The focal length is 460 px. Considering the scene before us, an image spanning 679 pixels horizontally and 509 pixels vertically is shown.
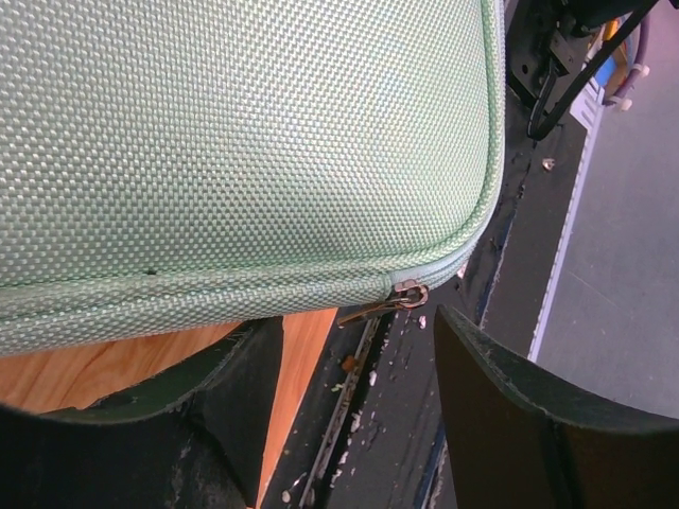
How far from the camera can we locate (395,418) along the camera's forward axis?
0.245m

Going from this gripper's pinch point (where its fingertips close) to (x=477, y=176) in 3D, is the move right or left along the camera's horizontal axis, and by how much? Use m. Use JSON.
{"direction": "right", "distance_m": 0.036}

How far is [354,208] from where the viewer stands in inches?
4.67

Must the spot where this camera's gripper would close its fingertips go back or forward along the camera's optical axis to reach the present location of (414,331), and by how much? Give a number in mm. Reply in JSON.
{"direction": "forward", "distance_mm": 104}

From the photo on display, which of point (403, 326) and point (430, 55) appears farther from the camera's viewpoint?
point (403, 326)

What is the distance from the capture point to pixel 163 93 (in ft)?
0.310

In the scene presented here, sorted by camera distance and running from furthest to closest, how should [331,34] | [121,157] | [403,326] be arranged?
1. [403,326]
2. [331,34]
3. [121,157]

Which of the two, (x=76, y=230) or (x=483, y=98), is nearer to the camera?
(x=76, y=230)

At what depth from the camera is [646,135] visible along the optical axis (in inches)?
15.69

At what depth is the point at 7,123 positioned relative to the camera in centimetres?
8.2

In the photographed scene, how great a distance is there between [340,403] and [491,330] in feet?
0.367

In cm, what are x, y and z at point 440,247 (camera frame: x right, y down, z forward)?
(3.0, -0.2, 13.5)

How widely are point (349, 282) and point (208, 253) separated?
0.037 m

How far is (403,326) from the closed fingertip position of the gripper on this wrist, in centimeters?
10.6

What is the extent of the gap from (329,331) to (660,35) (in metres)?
0.437

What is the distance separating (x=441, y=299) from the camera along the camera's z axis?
0.262m

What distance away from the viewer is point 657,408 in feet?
1.338

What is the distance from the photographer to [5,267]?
81mm

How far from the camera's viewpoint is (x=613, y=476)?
0.048 meters

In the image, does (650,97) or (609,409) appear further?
(650,97)

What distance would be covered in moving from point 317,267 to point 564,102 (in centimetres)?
22.6

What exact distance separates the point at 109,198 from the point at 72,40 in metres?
0.030

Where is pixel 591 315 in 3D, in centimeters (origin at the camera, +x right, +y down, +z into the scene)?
(19.8, 4.8, 34.7)

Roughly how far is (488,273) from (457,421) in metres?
0.188

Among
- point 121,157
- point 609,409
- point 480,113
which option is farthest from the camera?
point 480,113

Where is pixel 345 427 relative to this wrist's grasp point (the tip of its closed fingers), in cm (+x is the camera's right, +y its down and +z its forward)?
(-0.3, 6.9, 8.2)

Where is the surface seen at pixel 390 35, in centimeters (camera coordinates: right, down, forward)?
(1.4, -5.7, 11.9)
